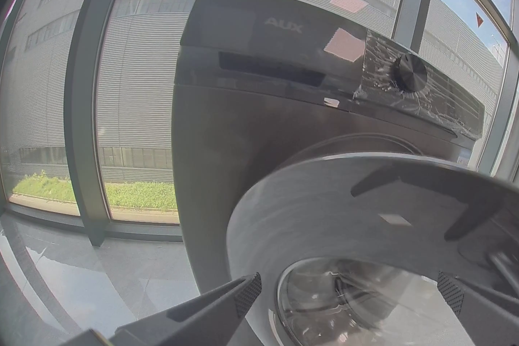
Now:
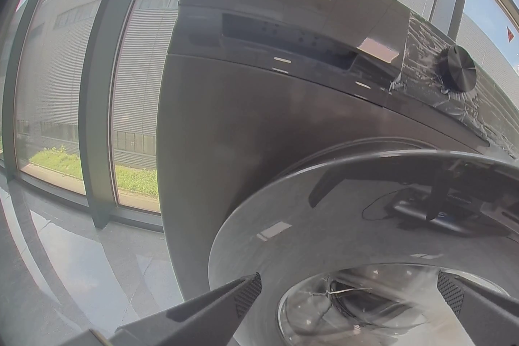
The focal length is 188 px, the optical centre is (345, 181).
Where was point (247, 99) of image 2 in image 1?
[243, 118]
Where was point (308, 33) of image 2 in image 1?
[285, 62]
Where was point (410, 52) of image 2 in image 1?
[368, 66]
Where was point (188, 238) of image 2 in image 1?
[201, 235]
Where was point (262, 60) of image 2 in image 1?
[252, 86]
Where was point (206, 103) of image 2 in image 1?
[210, 123]
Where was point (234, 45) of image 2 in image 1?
[228, 76]
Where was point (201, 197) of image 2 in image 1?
[211, 198]
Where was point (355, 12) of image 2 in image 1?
[321, 39]
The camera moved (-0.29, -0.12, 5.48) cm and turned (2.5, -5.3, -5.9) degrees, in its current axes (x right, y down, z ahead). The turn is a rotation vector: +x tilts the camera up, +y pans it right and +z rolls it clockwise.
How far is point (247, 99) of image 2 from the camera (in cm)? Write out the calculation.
Match in image 1: (243, 118)
Lens distortion: too large to triangulate
Depth by eye ≈ 14.2 cm
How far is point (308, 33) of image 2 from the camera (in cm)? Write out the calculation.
Match in image 1: (285, 62)
Lens distortion: too large to triangulate
Depth by eye ≈ 12.8 cm
